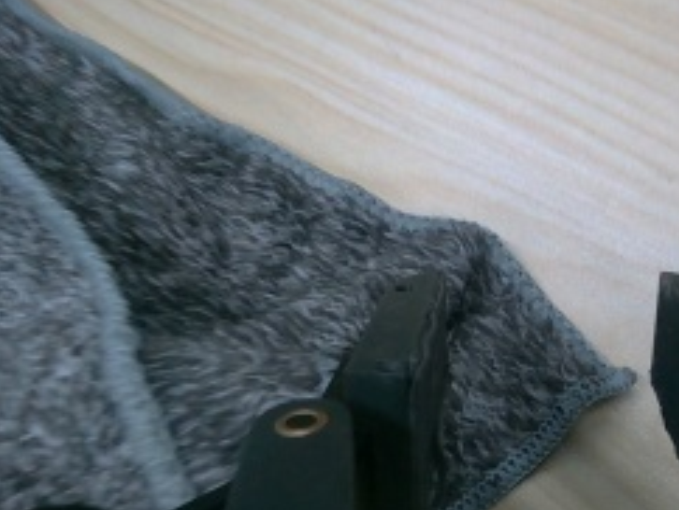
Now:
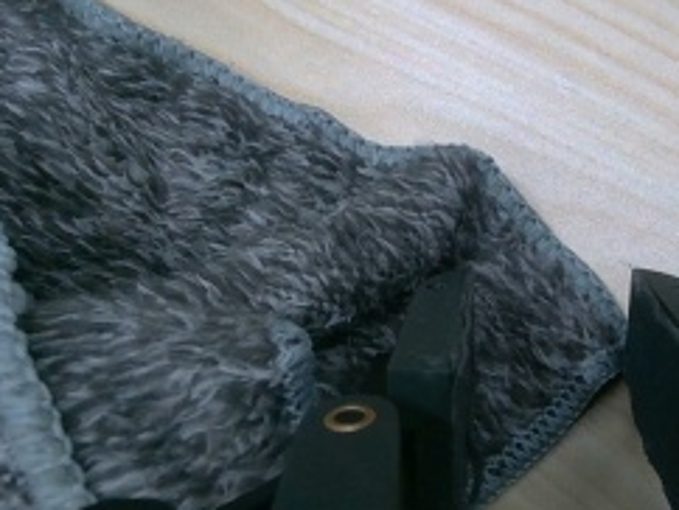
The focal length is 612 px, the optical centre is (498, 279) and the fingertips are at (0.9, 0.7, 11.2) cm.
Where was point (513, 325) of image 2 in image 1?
[507, 366]
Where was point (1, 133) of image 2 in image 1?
[103, 205]
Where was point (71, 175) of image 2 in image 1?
[157, 239]
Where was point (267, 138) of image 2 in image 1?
[311, 207]
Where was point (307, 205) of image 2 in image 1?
[341, 263]
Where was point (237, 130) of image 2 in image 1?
[286, 200]
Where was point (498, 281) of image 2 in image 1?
[497, 331]
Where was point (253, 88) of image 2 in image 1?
[299, 163]
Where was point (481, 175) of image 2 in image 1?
[487, 247]
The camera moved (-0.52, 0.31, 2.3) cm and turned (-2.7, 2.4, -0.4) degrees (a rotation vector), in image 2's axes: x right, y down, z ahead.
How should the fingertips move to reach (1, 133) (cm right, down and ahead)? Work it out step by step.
Match in image 1: (103, 205)
Lens distortion: small
Without the rotation = (103, 205) rotated by (2.7, -2.4, 0.4) degrees = (63, 170)
Disparity in x = 63 - 1 = 62 px
Pixels from centre = 63 - 498 = -435 px
Depth = (focal length * move right - pixels from centre * move ahead) / disparity = (612 * (-0.52) - (-435) * 2.3) / 62 = (-318.24 - (-1000.5)) / 62 = 682.26 / 62 = 11.0 cm
Right of the camera = (x - centre x) * depth / focal length = (1 - 498) * 11.0 / 612 = -8.9 cm
Down from the camera = (y - centre y) * depth / focal length = (133 - 279) * 11.0 / 612 = -2.6 cm
From the fingertips = (right, down, depth) - fingertips = (-8.9, -2.6, 11.0) - (0.9, 0.7, 11.2) = (-9.8, -3.3, -0.2) cm
Would closing now pinch that exact spot? no
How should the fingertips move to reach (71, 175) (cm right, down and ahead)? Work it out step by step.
Match in image 1: (157, 239)
Lens distortion: small
Without the rotation = (157, 239) rotated by (2.7, -2.4, 0.4) degrees = (121, 206)
Disparity in x = 121 - 71 = 50 px
Pixels from centre = 121 - 498 = -377 px
Depth = (focal length * move right - pixels from centre * move ahead) / disparity = (612 * (-0.52) - (-377) * 2.3) / 50 = (-318.24 - (-867.1)) / 50 = 548.86 / 50 = 11.0 cm
Right of the camera = (x - centre x) * depth / focal length = (71 - 498) * 11.0 / 612 = -7.7 cm
Down from the camera = (y - centre y) * depth / focal length = (175 - 279) * 11.0 / 612 = -1.9 cm
From the fingertips = (right, down, depth) - fingertips = (-7.7, -1.9, 11.0) - (0.9, 0.7, 11.2) = (-8.6, -2.6, -0.2) cm
Would closing now pinch that exact spot? no
